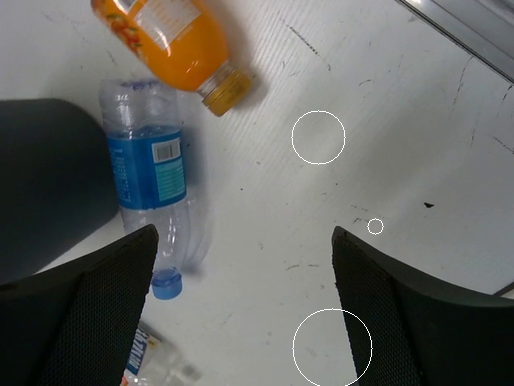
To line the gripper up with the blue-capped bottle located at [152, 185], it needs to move 0.085 m left.
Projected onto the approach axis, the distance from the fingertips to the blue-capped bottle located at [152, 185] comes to 0.097 m.
